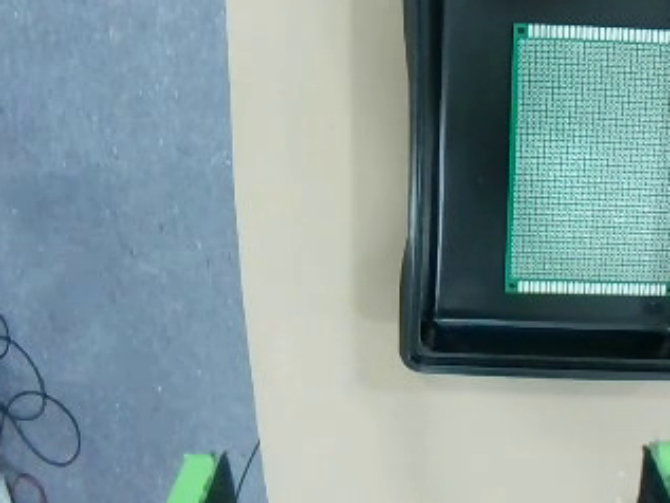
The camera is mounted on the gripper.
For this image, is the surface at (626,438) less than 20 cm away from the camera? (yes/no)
No.

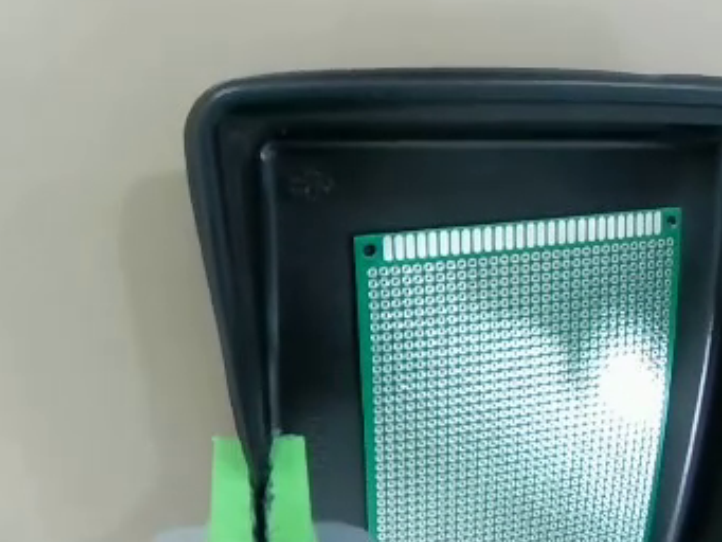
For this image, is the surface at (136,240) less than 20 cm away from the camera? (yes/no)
Yes.

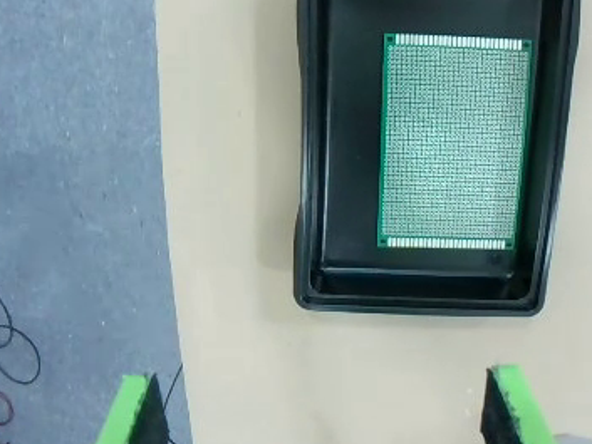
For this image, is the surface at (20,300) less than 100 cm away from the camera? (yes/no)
No.

